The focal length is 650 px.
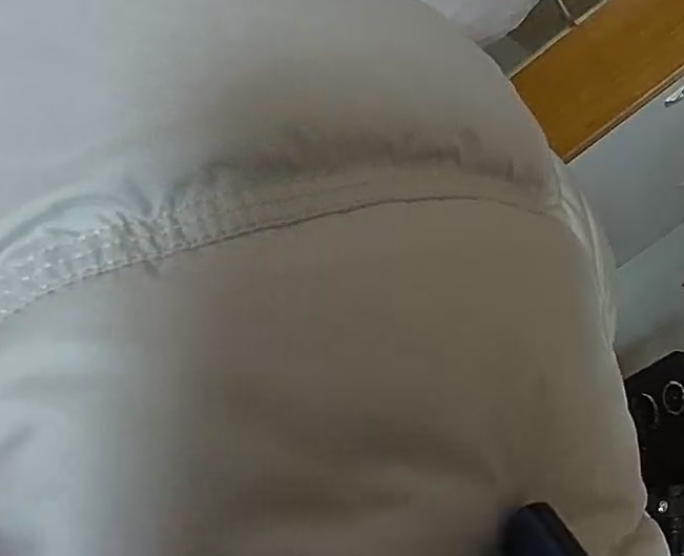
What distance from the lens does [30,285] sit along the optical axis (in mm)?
95

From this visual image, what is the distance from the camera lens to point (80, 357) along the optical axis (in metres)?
0.09

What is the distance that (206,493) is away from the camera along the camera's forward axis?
87mm

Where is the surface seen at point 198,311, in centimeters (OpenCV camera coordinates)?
(-2.2, 0.5, 9.7)

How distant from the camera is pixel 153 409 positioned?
0.09m

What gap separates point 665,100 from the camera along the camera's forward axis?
1702 millimetres

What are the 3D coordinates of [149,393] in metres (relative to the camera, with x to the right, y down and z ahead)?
(-0.028, 0.017, 0.091)

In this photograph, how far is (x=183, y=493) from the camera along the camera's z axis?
0.09m

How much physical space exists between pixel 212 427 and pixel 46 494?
0.092 feet

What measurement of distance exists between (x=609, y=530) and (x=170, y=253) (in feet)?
0.35

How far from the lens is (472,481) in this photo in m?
0.11

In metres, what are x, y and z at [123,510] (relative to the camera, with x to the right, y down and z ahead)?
(-0.031, 0.033, 0.085)

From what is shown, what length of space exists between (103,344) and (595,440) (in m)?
0.10

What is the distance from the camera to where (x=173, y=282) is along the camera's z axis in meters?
0.10

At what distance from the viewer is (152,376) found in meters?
0.09

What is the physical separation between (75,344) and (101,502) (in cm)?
2.5

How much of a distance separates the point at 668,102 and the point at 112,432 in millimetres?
2040
